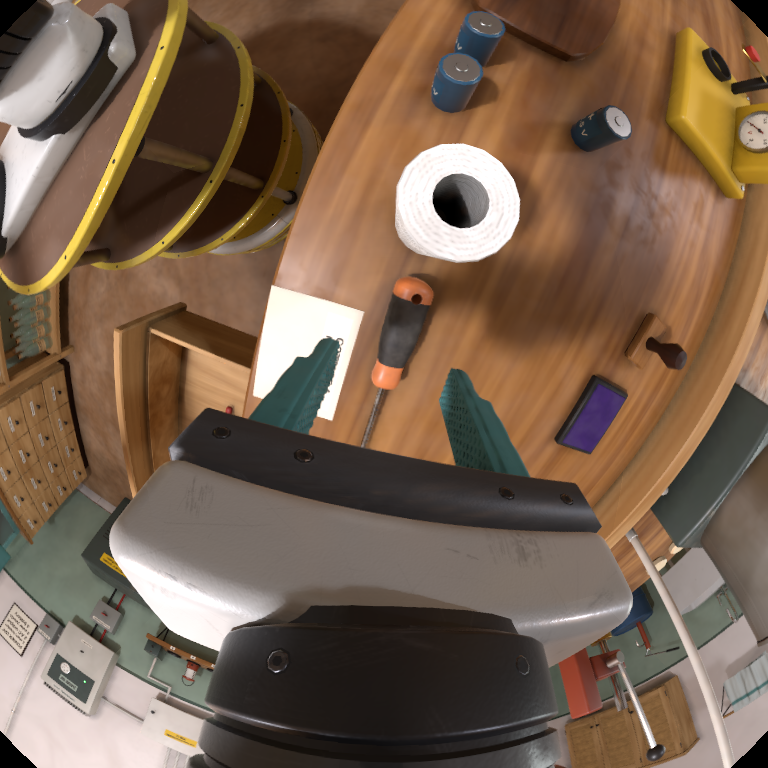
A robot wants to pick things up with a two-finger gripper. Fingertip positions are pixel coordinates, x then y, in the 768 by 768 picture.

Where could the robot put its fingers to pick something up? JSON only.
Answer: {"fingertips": [[369, 323], [428, 340]]}

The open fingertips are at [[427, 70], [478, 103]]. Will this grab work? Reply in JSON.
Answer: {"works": true}

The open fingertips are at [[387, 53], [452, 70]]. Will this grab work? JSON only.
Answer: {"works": false, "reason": "finger_hits_object"}

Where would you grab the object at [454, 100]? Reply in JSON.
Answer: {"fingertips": [[421, 74], [486, 97]]}

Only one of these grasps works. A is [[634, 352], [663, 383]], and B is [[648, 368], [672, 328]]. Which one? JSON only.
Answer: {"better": "B", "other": "slips"}

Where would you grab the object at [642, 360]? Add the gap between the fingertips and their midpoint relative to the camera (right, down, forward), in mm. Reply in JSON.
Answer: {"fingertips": [[647, 367], [675, 334]], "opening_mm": 53, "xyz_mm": [291, -35, 233]}

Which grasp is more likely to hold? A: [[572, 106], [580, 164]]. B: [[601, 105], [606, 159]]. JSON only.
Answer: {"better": "B", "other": "slips"}

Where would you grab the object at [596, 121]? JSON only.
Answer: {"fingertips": [[582, 104], [614, 155]]}

